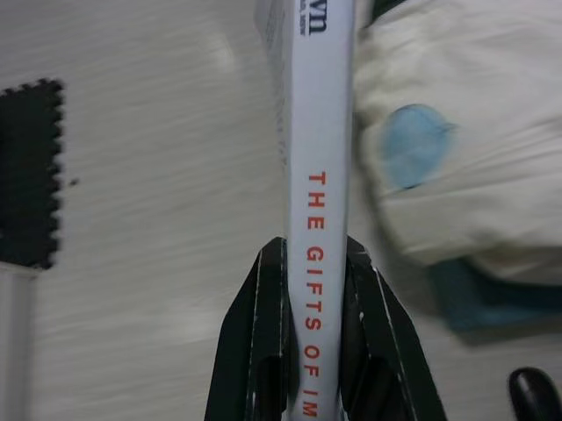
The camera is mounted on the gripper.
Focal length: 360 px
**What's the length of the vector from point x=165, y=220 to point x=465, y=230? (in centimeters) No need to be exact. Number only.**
69

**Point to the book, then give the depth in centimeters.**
x=316, y=131, 7 centimeters

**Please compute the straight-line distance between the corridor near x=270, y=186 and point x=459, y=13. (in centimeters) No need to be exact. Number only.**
Not visible

